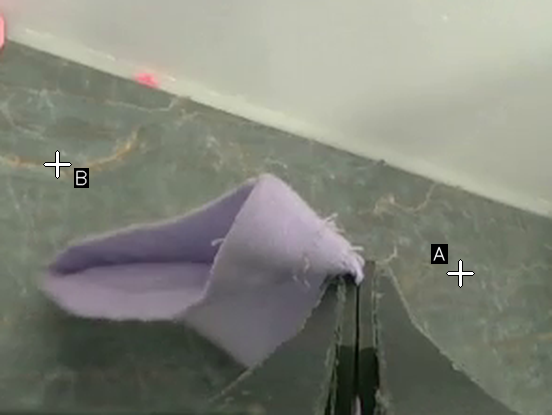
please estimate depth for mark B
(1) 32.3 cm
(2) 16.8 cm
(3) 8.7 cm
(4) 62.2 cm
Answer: (4) 62.2 cm
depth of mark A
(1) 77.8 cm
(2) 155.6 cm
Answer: (1) 77.8 cm
